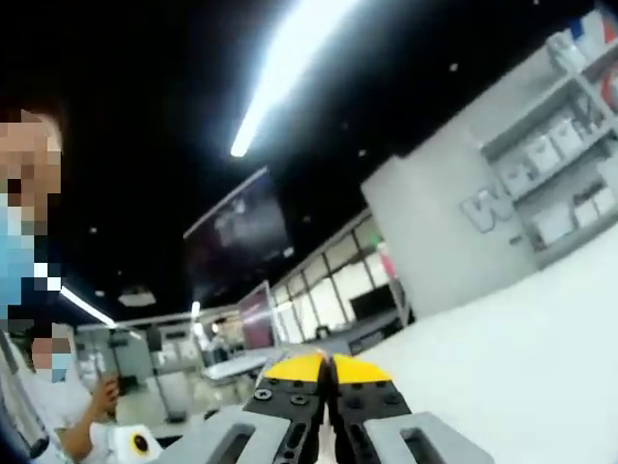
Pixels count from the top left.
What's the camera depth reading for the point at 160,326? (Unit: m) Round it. 5.1 meters.
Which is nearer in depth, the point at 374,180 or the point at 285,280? The point at 374,180.
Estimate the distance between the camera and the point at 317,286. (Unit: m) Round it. 5.2 meters.
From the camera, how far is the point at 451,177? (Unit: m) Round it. 2.4 meters.
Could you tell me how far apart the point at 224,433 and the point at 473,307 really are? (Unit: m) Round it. 1.1 meters.
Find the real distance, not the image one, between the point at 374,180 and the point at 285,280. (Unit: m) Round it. 3.7 meters.
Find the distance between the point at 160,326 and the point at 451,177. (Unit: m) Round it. 7.1 meters.
